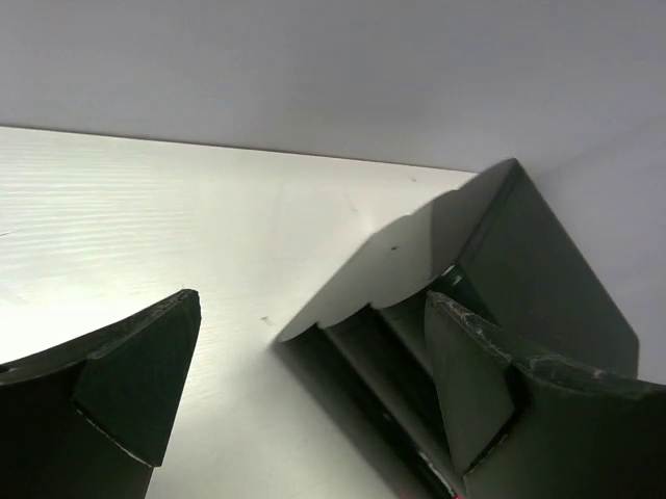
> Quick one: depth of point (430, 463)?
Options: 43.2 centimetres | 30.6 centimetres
30.6 centimetres
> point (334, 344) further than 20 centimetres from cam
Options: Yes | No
Yes
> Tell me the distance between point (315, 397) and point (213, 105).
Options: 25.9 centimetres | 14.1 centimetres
25.9 centimetres
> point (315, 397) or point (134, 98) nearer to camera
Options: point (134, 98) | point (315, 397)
point (134, 98)
